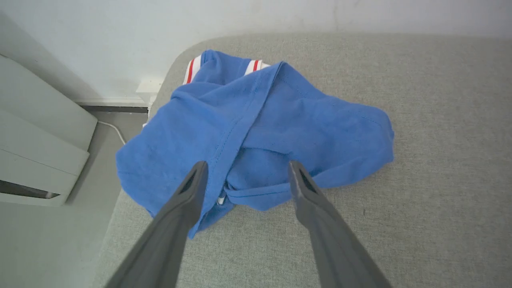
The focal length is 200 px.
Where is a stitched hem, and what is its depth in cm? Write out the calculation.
Pixel: (235, 128)
Endpoints: (219, 144), (237, 153)
Apparent size = √((237 - 219)² + (153 - 144)²) = 20 px
Real size ≈ 1.7 cm
Distance from the camera = focal length × real size / apparent size = 200 × 1.7 / 20 = 17.0 cm
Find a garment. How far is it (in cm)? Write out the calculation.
Pixel: (260, 120)
Endpoints: (117, 173), (335, 97)
Apparent size = √((335 - 117)² + (173 - 97)²) = 231 px
Real size ≈ 22.4 cm
Distance from the camera = focal length × real size / apparent size = 200 × 22.4 / 231 = 19.4 cm
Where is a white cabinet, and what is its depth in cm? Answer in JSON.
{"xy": [40, 151], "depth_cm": 55.9}
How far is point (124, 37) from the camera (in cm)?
46.7
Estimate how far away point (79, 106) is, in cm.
72.1
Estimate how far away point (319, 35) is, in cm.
31.4
